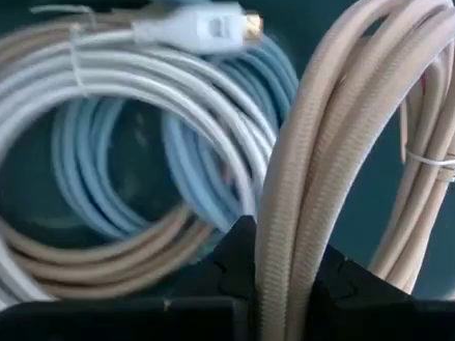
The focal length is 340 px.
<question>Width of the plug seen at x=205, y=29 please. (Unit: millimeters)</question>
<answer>That'd be about 19 millimeters.</answer>
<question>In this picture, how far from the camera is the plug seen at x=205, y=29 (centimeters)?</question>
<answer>The depth is 13 centimeters.</answer>
